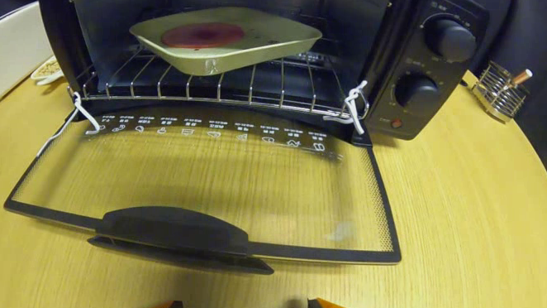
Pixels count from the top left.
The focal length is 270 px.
Work out how far the spot at (408, 137) is from the camera's viewpoint.
About 9.8 in
What distance separates the wooden table located at (466, 220) from the camera?
About 8.8 in
Tell me the distance between the camera and the pale tray located at (227, 43).
About 8.2 in
How much is the distance from the pale tray located at (227, 43) to the wooden table located at (466, 220)?
About 11.7 in
So how far away from us is the spot at (168, 148) in this picture?
About 8.8 in
Straight-line distance, the spot at (379, 86) to the spot at (408, 137)?
About 3.1 in
How far does the camera sit from the spot at (337, 69)?
About 10.4 in
Which of the two, the spot at (345, 293) or the spot at (183, 199), is further from the camera?
The spot at (183, 199)
